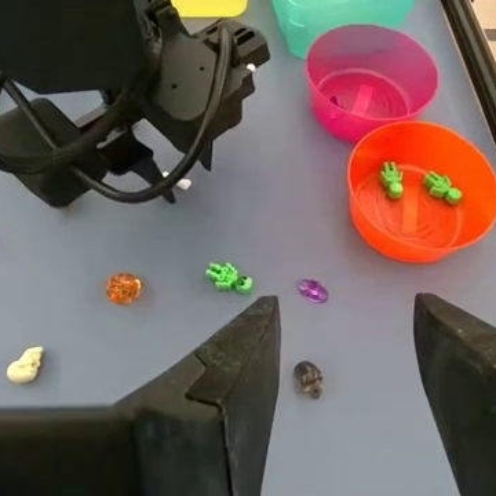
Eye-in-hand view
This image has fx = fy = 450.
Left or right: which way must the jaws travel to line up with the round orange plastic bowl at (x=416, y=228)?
Right

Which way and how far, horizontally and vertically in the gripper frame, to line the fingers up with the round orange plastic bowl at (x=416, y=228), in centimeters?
Right 8.2 centimeters / down 6.1 centimeters

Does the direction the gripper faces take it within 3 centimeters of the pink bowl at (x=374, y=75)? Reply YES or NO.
NO

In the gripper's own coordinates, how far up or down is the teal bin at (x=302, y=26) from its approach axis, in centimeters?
Up 10.0 centimeters

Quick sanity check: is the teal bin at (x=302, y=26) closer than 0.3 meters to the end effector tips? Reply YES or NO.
NO

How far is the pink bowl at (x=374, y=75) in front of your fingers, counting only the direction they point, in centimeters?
37.8 centimeters

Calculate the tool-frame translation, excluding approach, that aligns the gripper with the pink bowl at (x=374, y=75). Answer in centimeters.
Right 5.8 centimeters / up 5.8 centimeters

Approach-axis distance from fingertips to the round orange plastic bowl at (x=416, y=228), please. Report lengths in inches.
10.0 inches

